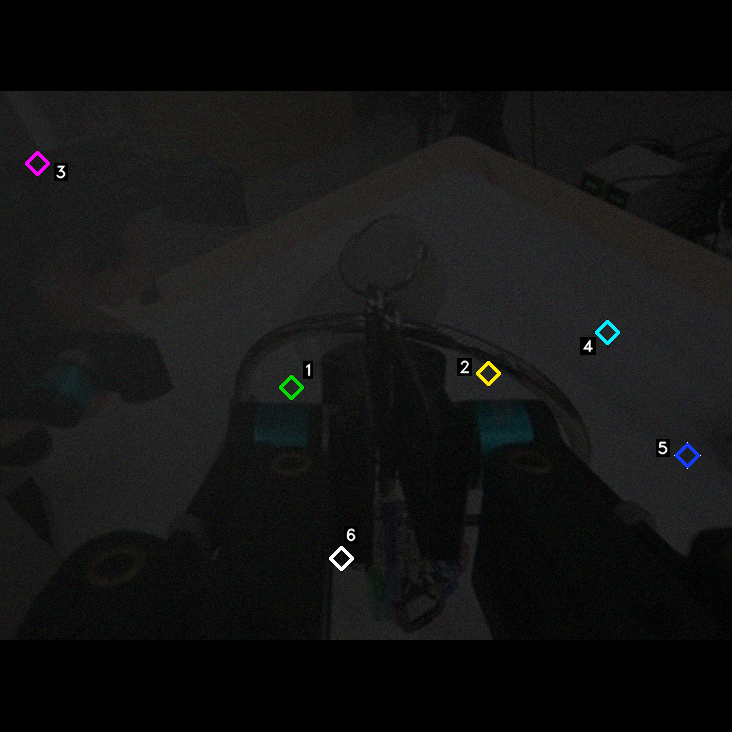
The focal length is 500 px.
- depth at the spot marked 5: 332 millimeters
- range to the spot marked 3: 188 millimeters
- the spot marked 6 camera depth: 82 millimeters
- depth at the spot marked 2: 384 millimeters
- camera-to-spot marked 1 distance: 391 millimeters
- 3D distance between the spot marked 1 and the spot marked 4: 250 millimeters
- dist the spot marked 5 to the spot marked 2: 134 millimeters
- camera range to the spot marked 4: 402 millimeters
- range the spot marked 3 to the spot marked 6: 201 millimeters
